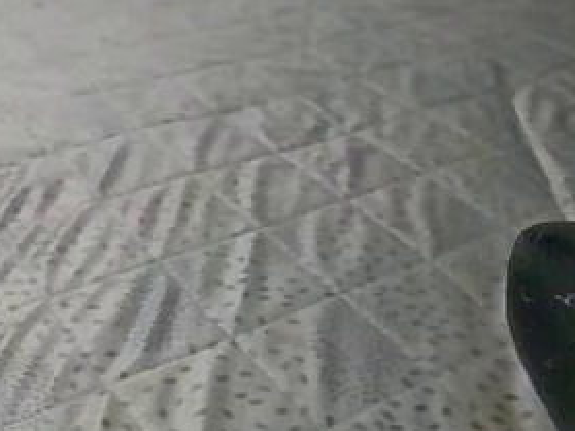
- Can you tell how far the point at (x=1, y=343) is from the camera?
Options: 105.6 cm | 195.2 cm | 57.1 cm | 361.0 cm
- 57.1 cm
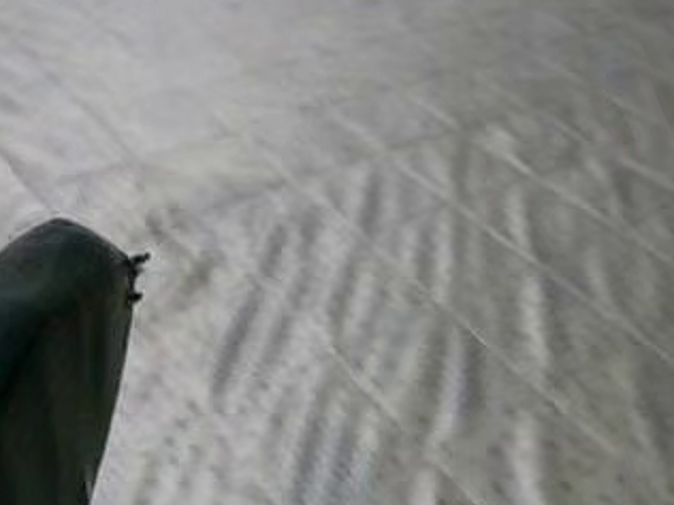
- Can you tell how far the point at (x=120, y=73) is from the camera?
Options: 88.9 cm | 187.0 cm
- 88.9 cm
